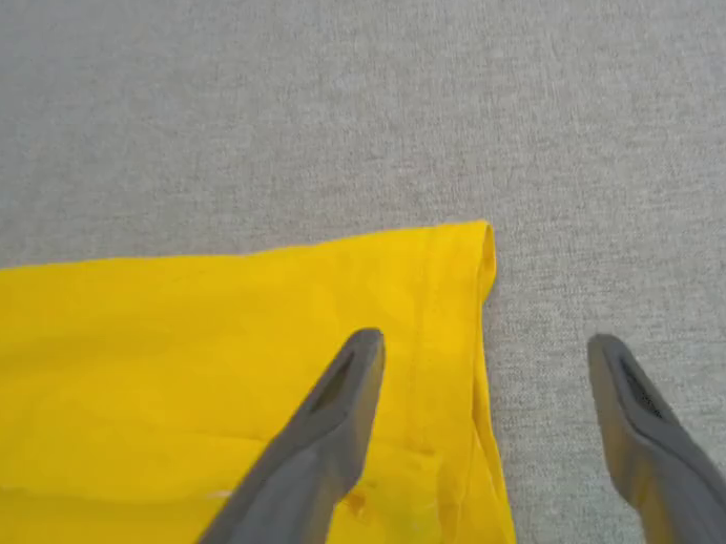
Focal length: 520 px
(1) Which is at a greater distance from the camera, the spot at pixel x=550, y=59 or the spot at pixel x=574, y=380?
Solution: The spot at pixel x=550, y=59.
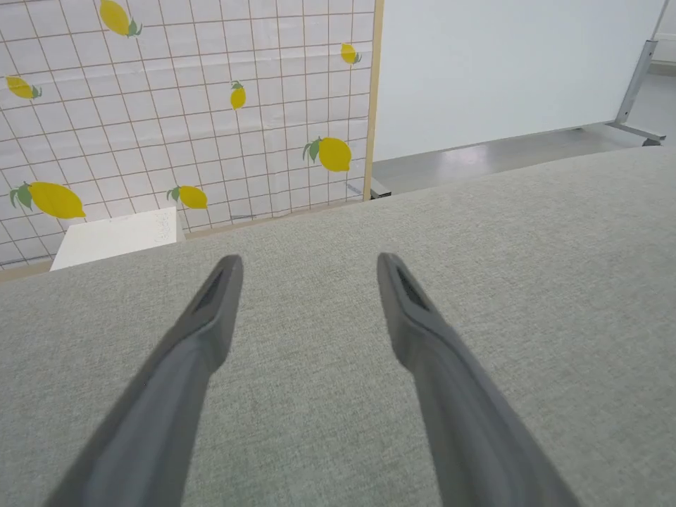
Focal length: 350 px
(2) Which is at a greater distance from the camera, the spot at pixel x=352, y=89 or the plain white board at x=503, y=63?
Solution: The plain white board at x=503, y=63.
